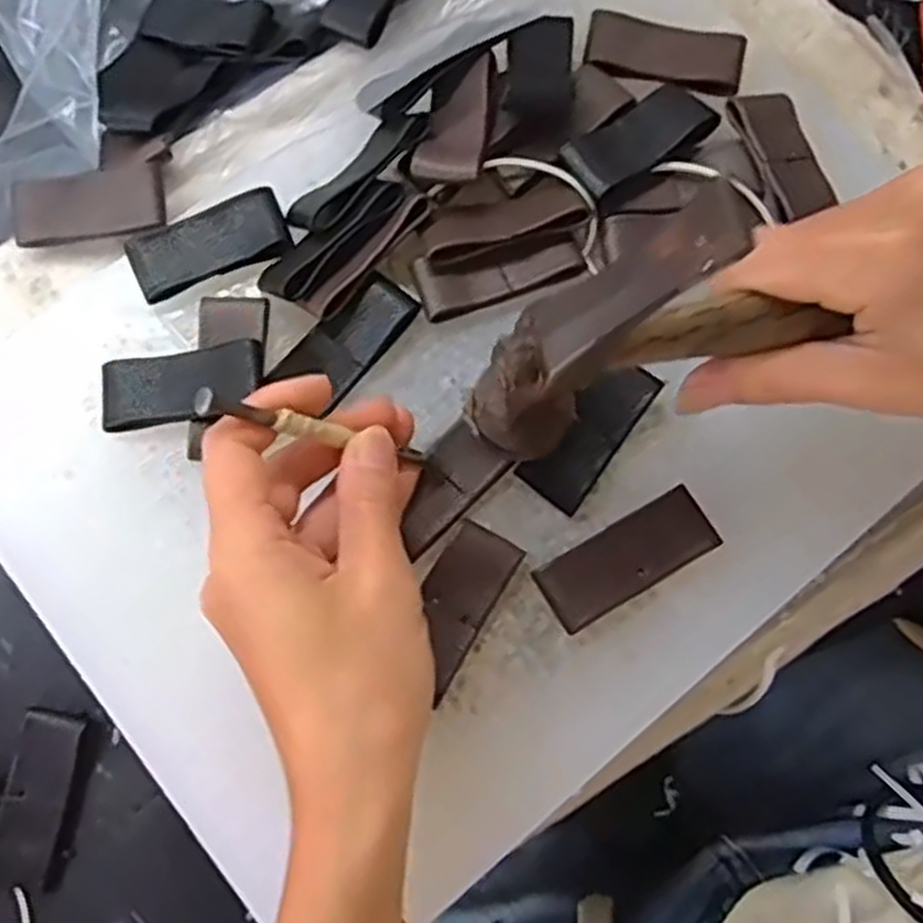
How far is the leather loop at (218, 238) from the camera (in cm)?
33.5
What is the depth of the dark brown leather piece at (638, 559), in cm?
31.1
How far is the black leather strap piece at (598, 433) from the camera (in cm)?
31.9
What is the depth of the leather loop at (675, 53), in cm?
34.9
